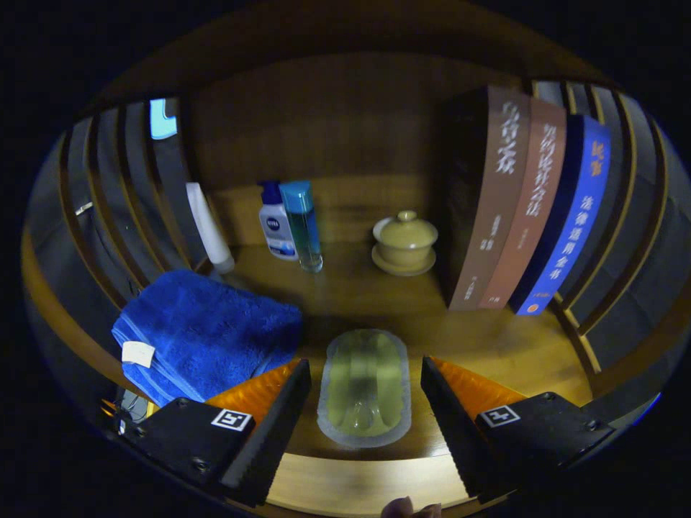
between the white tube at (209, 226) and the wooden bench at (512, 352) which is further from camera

white tube

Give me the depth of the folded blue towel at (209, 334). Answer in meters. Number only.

0.173

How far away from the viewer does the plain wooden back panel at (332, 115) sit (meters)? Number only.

0.255

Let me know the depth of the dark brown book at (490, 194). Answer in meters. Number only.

0.153

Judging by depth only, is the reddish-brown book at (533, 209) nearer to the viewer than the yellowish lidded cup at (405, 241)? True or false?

true

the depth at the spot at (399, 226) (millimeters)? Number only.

282

